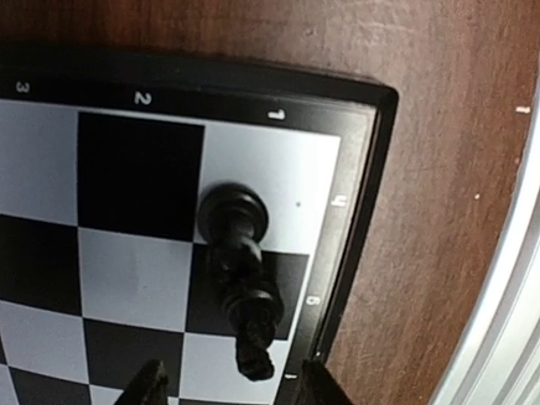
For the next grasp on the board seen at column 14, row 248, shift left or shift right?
left

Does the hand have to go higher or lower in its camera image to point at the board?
up

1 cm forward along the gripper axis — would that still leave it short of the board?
yes

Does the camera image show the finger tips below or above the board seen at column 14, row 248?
below

